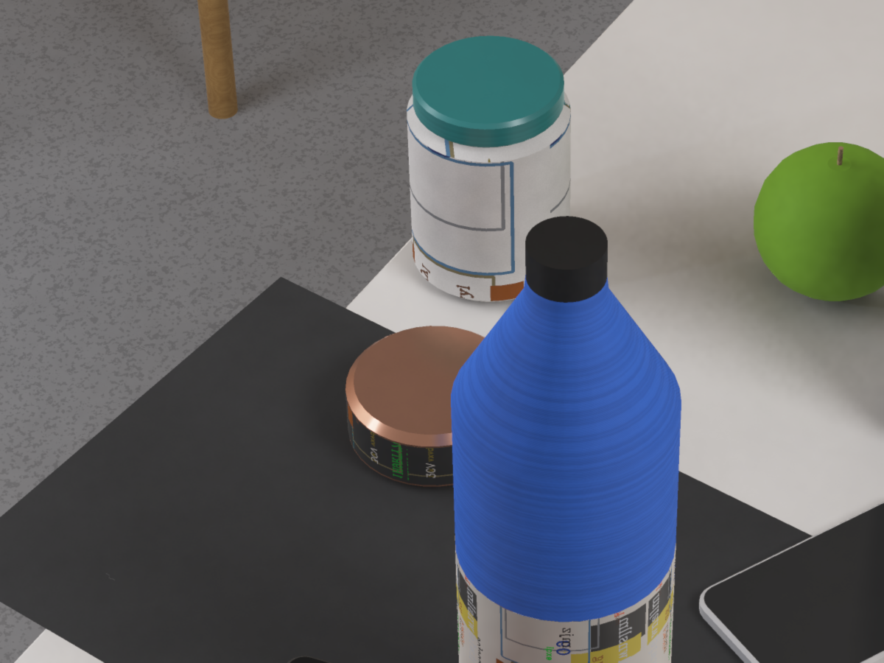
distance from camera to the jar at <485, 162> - 143 centimetres.
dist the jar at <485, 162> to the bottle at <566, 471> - 38 centimetres.
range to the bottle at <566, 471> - 108 centimetres.
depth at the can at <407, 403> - 140 centimetres.
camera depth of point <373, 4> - 291 centimetres.
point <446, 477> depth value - 139 centimetres.
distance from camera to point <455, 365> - 142 centimetres.
